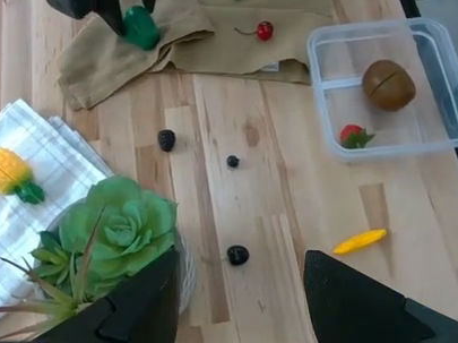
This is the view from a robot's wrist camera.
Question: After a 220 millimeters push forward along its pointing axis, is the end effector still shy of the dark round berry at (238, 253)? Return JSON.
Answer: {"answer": true}

